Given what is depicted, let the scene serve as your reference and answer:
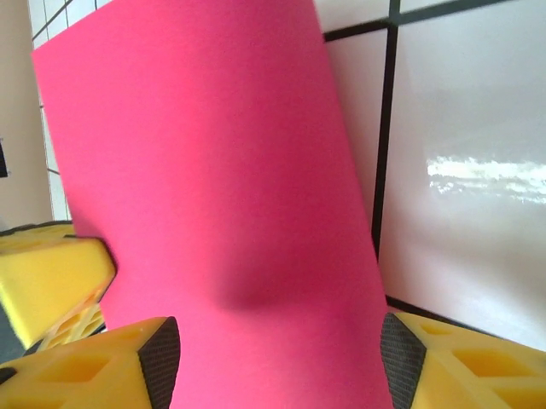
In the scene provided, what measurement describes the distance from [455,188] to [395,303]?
0.049 m

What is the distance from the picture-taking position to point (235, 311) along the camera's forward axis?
11.5 centimetres

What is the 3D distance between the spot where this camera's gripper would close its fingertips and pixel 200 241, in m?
0.040

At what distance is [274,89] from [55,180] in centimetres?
54.2

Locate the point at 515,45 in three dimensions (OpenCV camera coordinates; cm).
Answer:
(6.6, -4.4, 9.1)

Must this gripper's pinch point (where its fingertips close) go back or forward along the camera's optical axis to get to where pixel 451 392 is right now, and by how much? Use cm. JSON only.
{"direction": "back", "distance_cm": 3.4}

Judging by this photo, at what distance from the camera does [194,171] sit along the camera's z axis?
0.360 feet

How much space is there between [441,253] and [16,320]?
145 millimetres

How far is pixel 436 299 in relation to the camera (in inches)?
4.54

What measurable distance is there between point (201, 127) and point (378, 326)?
0.302 ft

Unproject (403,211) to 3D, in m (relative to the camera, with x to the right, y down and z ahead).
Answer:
(0.047, 0.001, 0.120)

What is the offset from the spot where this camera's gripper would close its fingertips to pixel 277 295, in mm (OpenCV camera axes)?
(0, -5, 20)

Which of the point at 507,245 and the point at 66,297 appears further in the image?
the point at 66,297

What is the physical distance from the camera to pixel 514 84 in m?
0.092

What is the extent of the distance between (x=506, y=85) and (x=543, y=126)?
0.015 metres

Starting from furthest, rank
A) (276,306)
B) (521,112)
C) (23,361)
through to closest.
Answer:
(276,306)
(521,112)
(23,361)

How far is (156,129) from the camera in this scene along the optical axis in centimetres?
11.1

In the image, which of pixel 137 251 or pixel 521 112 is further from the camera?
pixel 137 251

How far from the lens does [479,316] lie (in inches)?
4.17

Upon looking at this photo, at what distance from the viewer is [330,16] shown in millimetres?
131

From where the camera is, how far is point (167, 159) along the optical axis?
11.2cm

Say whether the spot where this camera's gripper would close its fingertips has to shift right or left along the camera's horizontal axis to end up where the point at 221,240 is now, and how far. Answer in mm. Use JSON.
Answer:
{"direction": "left", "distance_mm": 19}

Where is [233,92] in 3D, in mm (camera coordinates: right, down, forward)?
(-12, -36, 105)

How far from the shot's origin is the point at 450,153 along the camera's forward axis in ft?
0.347

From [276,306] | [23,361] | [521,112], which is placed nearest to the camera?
[23,361]

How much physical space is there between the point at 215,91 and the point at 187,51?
0.015 m

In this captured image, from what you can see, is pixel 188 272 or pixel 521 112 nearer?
pixel 521 112
